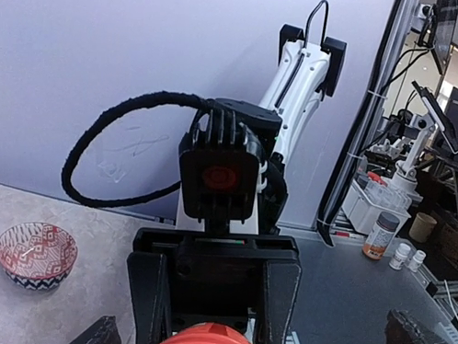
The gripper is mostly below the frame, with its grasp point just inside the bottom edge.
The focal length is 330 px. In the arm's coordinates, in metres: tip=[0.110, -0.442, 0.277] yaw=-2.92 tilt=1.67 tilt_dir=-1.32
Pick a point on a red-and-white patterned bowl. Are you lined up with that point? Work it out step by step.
Red-and-white patterned bowl: pixel (37, 252)
Going straight down, the gripper lands: below the picture
Gap right in the picture ≈ -0.256 m
Gap up in the picture ≈ 0.266 m
Picture right, in the arm's axes = (cos(yaw), sin(yaw)) = (cos(-2.92), sin(-2.92)) = (-0.976, -0.220)
Picture up, in the arm's axes = (-sin(yaw), cos(yaw)) = (0.220, -0.976)
Move = gap right × picture right + gap up × picture up = -0.256 × (-0.976, -0.220) + 0.266 × (0.220, -0.976) = (0.308, -0.203) m
Goal = tip + move = (0.110, -0.442) + (0.308, -0.203) = (0.418, -0.645) m
Distance to move = √(0.308² + (-0.203)²) = 0.369 m
Lined up (within 0.02 m)? 0.369 ≥ 0.02, so no
